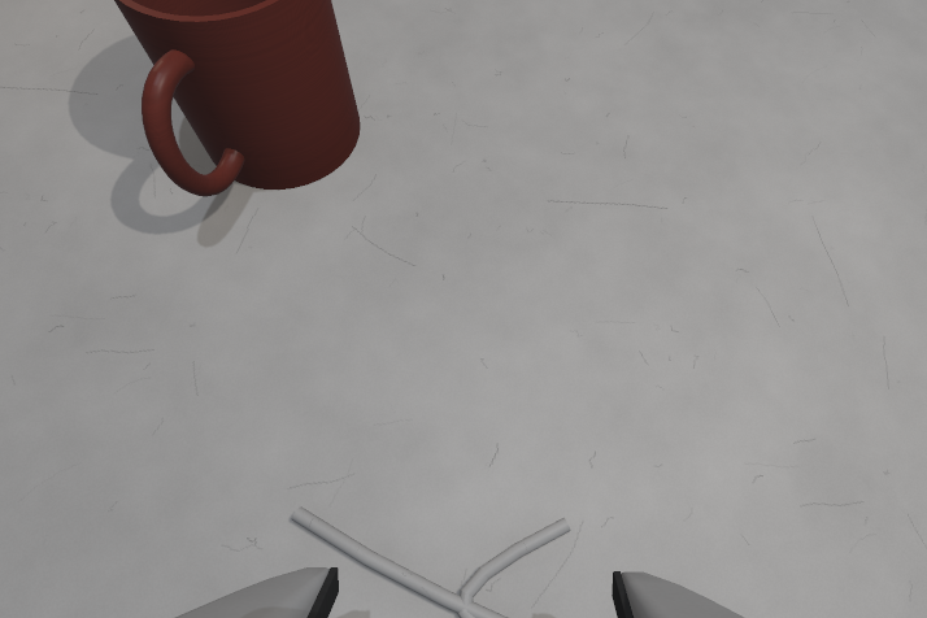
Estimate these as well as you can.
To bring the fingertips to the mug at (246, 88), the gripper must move 4.1in to the left, 5.0in up and 5.8in forward.
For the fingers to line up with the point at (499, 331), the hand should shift 0.1in to the right.
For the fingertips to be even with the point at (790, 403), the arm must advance 5.8in.
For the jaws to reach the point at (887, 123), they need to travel 9.4in to the right, 4.9in up and 10.1in forward.
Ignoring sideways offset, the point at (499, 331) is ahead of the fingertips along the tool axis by 6.3in.
